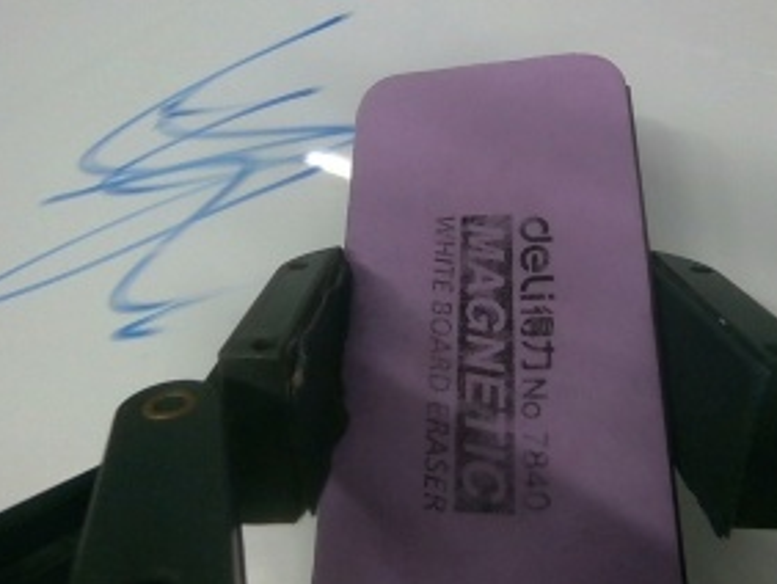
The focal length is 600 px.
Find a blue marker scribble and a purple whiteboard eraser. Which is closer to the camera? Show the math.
Blue marker scribble: pixel (210, 155), depth: about 15.3 cm
Purple whiteboard eraser: pixel (500, 491), depth: about 7.7 cm
Depths: 7.7 < 15.3
Closer: purple whiteboard eraser
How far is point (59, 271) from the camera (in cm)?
14.8
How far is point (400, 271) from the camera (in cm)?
9.0
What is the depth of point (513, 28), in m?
0.151
